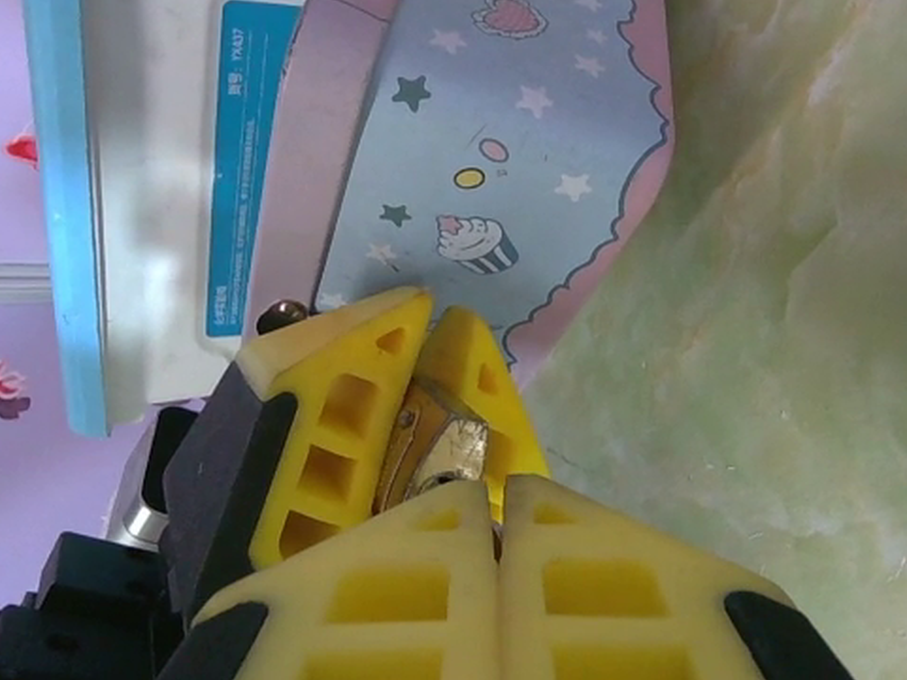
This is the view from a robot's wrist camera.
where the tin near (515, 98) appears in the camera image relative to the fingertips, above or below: above
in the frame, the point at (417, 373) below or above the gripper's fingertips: above
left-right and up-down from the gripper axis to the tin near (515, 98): right by 0.005 m; up by 0.036 m
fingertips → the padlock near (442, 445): 0.030 m
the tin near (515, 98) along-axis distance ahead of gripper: 0.070 m
